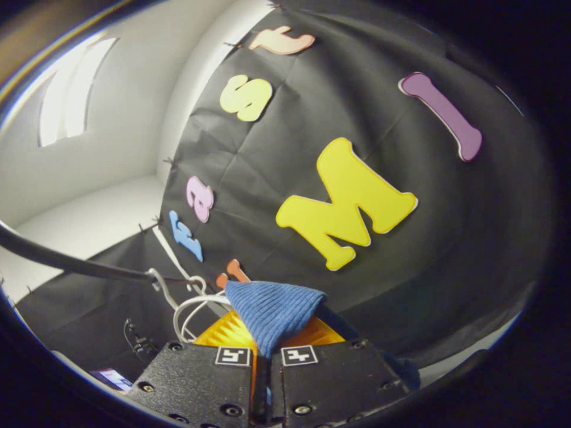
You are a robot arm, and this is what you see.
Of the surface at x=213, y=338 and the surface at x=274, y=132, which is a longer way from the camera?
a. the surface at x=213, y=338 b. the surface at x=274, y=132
b
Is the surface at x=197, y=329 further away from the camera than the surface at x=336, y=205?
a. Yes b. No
a
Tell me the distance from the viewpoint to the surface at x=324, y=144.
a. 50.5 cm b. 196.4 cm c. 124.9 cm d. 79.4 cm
a
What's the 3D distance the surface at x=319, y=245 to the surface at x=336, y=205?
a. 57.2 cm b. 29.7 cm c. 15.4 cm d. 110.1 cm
c
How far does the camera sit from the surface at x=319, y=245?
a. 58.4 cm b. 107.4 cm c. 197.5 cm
a
